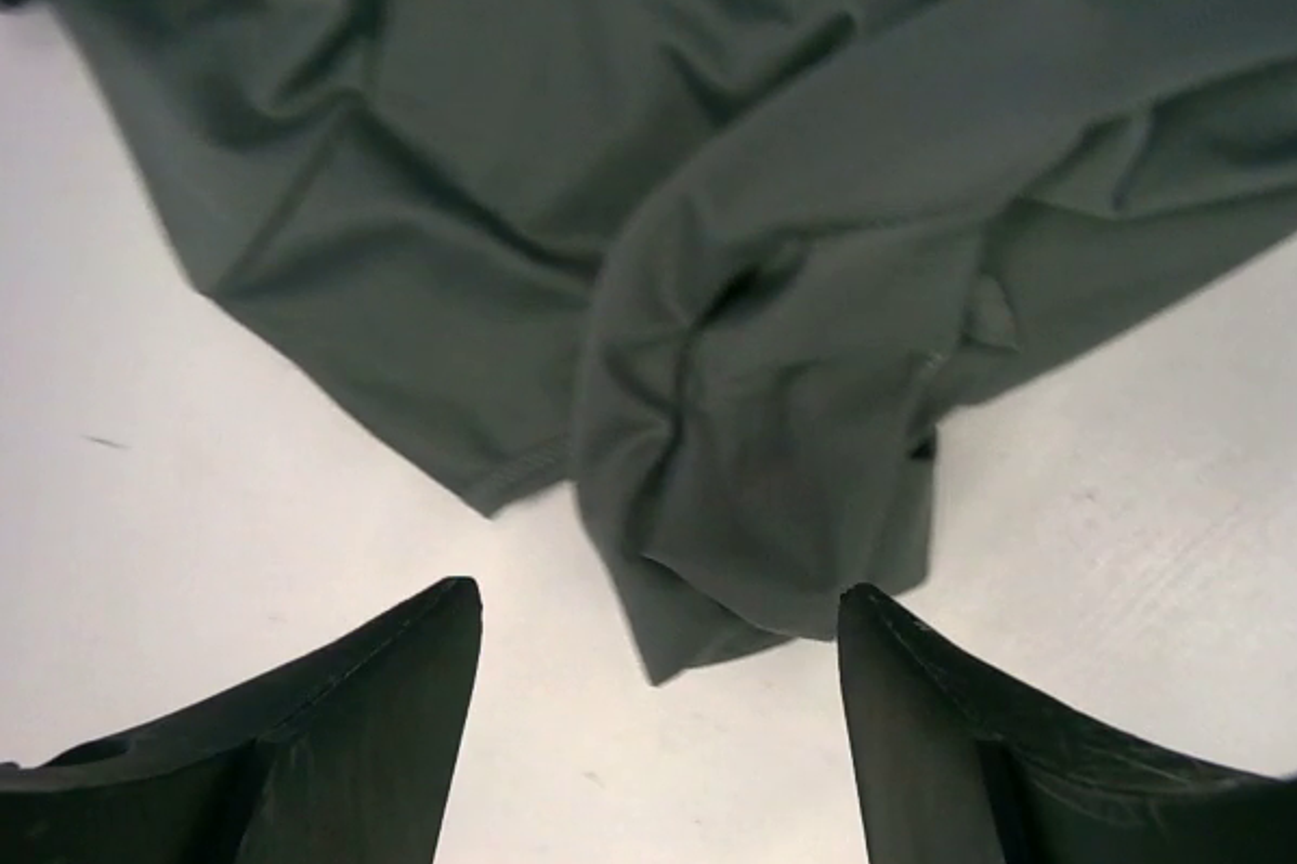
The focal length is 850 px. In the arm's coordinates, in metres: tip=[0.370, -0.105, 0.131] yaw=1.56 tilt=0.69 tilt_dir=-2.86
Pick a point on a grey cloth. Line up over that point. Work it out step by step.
Grey cloth: at (676, 241)
Where the gripper would land: (726, 510)
Gap right in the picture ≈ -0.013 m
Gap up in the picture ≈ 0.065 m
Picture right, in the arm's axes = (cos(yaw), sin(yaw)) = (cos(1.56), sin(1.56)) = (0.011, 1.000)
Picture up, in the arm's axes = (-sin(yaw), cos(yaw)) = (-1.000, 0.011)
Move = gap right · picture right + gap up · picture up = -0.013 · (0.011, 1.000) + 0.065 · (-1.000, 0.011) = (-0.065, -0.012) m
New position = tip + move = (0.370, -0.105) + (-0.065, -0.012) = (0.305, -0.117) m
Distance to move = √((-0.065)² + (-0.012)²) = 0.066 m
Lined up before moving (within 0.02 m)? 0.066 ≥ 0.02, so no
